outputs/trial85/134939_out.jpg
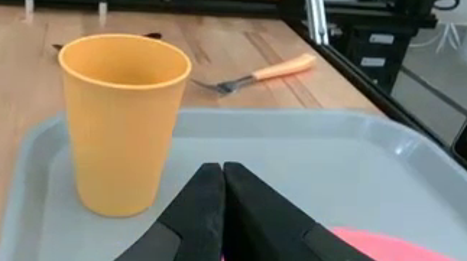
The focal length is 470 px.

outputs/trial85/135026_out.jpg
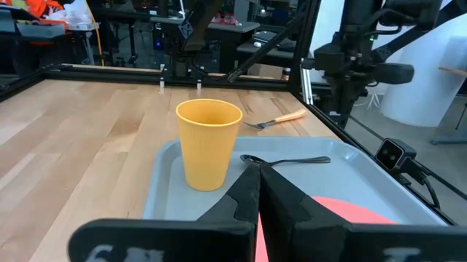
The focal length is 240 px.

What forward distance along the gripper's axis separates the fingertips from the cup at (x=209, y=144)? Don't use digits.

One hundred fifty-nine millimetres.

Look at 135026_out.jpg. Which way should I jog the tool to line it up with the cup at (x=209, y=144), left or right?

Left.

